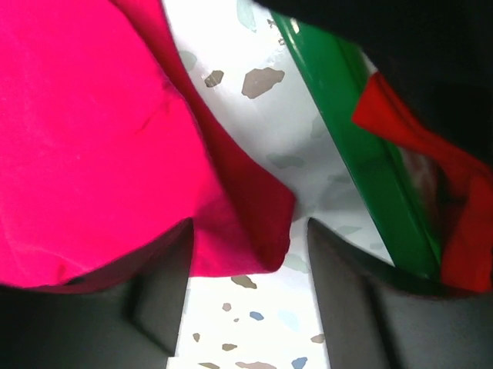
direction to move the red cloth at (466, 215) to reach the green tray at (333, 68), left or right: left
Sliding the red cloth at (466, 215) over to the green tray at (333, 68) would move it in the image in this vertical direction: up.
